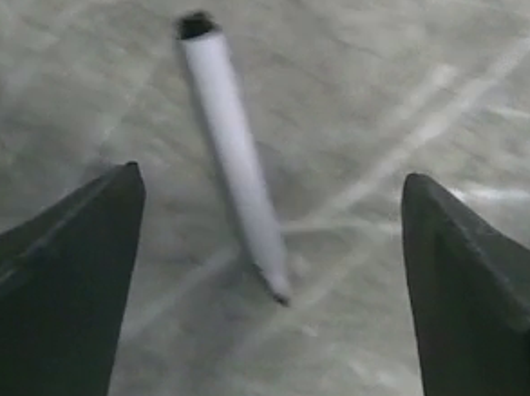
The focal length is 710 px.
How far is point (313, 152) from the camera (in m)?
0.20
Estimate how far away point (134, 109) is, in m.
0.17
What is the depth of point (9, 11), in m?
0.15
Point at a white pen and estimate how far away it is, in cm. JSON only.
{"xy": [203, 44], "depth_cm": 17.8}
